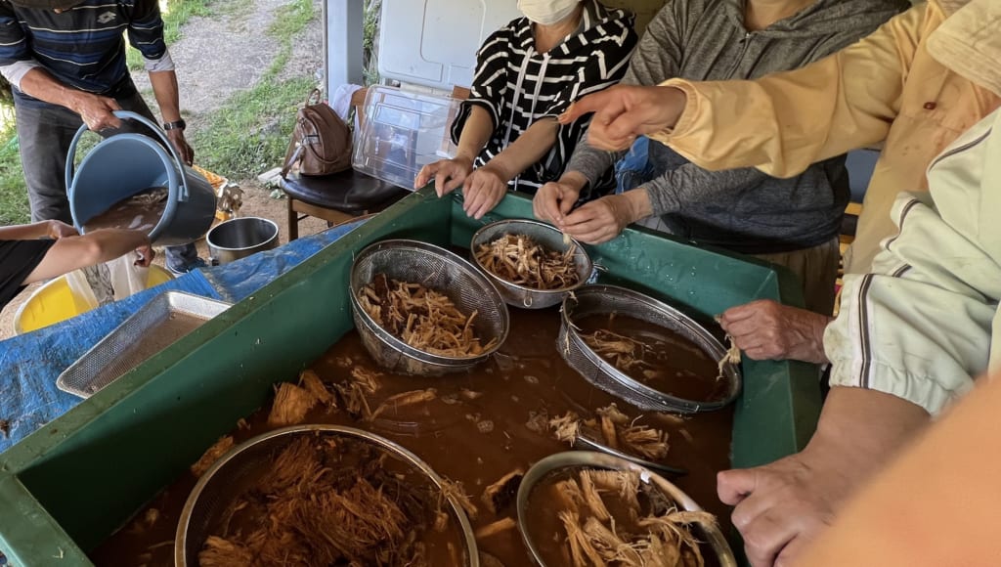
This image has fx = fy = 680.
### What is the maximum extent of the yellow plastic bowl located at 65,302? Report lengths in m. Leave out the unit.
0.34

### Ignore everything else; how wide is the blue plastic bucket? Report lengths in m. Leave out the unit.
0.29

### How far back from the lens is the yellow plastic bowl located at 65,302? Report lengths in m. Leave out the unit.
1.45

